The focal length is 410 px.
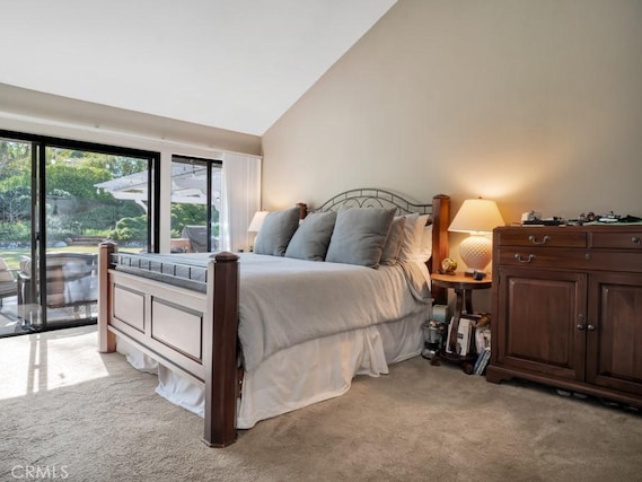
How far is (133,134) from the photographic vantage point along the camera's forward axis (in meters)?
4.12

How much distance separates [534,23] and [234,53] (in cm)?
247

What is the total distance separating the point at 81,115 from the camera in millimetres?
3777

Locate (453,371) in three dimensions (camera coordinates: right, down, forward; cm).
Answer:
(92, 91, 290)

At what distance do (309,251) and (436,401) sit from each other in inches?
56.1

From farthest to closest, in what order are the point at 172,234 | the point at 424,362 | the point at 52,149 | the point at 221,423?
1. the point at 172,234
2. the point at 52,149
3. the point at 424,362
4. the point at 221,423

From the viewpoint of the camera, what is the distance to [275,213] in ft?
12.6

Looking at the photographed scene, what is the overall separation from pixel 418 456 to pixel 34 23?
12.2 feet

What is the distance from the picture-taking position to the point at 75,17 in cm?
294

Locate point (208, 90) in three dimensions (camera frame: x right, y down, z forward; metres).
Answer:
(-1.16, -1.54, 4.17)

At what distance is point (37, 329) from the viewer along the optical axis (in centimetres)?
370

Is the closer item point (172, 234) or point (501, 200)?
point (501, 200)

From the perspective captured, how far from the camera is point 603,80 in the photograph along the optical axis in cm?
270

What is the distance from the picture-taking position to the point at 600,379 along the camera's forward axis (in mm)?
2308

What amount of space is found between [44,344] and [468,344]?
10.9 ft

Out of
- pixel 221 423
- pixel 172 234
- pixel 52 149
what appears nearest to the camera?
pixel 221 423

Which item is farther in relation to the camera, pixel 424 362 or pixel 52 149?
pixel 52 149

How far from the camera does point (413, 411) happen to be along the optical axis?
2.23 meters

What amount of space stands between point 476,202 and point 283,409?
77.6 inches

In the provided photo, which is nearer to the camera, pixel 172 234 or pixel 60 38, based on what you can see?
pixel 60 38

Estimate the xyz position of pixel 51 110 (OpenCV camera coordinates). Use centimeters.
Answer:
(-243, -118, 361)

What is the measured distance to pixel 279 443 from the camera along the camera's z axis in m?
1.87

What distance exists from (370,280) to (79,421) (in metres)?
1.83
